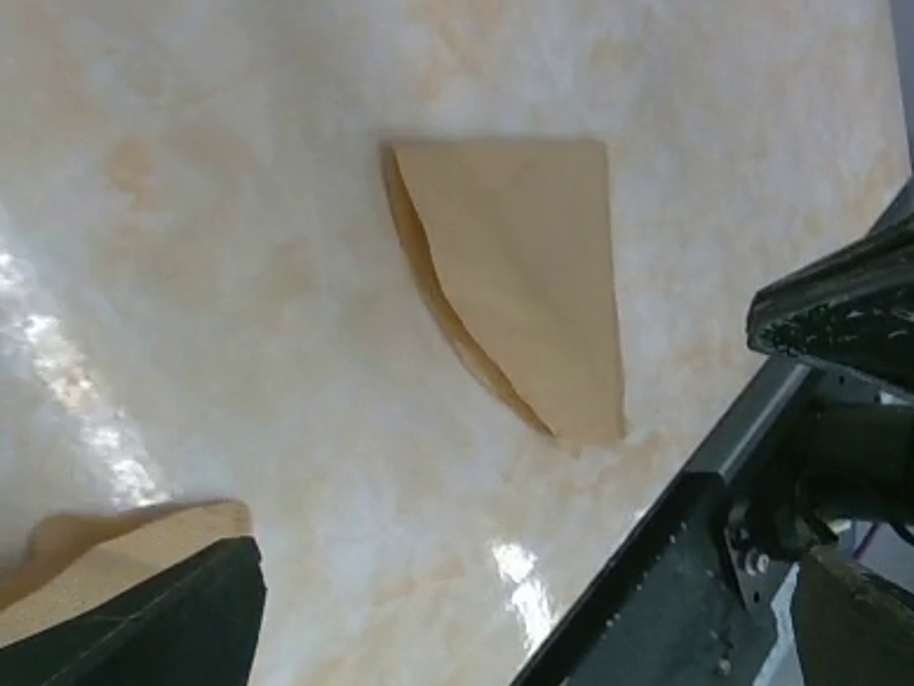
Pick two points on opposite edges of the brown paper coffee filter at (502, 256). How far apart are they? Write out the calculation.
Physical size ≈ 9.3 cm
Edges: (494, 139), (514, 413)
Size in the image = √((514 − 494)² + (413 − 139)²) = 275 px
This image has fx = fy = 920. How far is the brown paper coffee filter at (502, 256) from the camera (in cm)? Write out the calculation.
Depth = focal length × physical size / size in the image = 920 × 9.3 / 275 = 31.1 cm
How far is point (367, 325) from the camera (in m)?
0.27
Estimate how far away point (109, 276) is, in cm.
21.1
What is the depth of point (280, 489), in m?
0.25
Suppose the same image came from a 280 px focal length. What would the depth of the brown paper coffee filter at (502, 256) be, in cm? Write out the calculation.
Depth = focal length × physical size / size in the image = 280 × 9.3 / 275 = 9.5 cm
